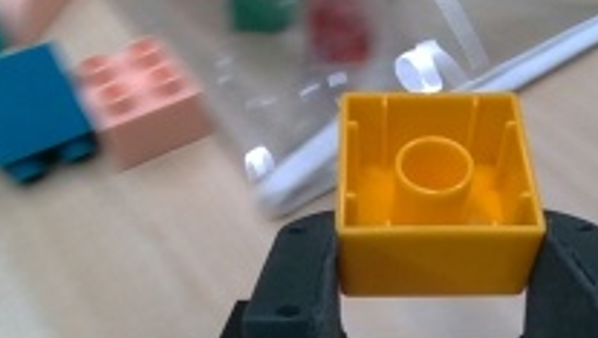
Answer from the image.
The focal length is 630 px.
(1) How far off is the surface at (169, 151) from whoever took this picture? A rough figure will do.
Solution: It's about 22 cm away.
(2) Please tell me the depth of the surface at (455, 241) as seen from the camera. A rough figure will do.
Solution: It's 8 cm away.
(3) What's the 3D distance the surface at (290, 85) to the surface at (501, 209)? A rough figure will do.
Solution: I get 15 cm.
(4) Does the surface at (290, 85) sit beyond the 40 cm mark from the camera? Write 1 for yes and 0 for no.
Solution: 0
